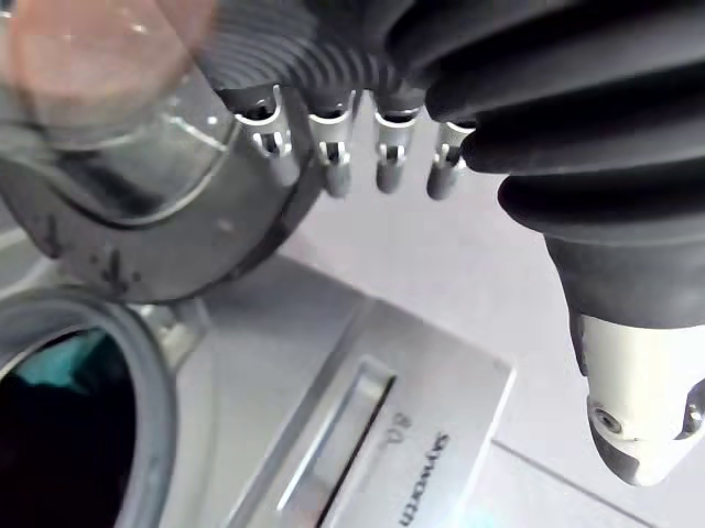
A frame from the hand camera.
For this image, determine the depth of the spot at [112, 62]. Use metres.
0.165 m, roughly.
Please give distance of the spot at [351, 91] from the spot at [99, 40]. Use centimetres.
About 15.1 cm, straight-line.
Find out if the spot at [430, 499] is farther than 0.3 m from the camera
Nope.
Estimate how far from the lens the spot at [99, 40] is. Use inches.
The depth is 6.1 in.
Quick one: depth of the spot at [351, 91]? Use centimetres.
Roughly 9.0 cm.
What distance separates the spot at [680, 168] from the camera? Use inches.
Estimated at 3.0 in.
